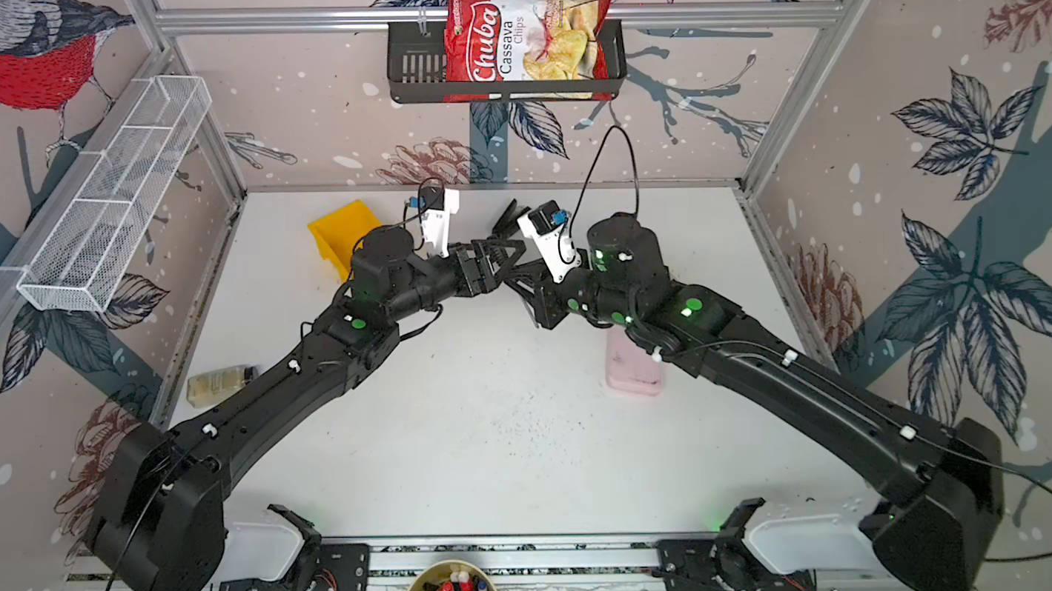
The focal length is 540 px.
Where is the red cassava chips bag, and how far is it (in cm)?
(500, 45), 89.7 cm
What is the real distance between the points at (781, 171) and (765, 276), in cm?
26.6
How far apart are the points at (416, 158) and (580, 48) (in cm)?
47.3
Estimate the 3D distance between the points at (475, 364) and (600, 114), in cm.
58.7
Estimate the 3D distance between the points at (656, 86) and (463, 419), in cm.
74.7
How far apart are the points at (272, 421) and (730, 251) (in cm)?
96.9
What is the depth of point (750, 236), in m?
1.153
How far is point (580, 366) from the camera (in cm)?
94.9
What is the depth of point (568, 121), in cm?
115.8
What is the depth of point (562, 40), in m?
0.883
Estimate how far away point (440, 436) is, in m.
0.871
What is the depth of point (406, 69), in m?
0.956
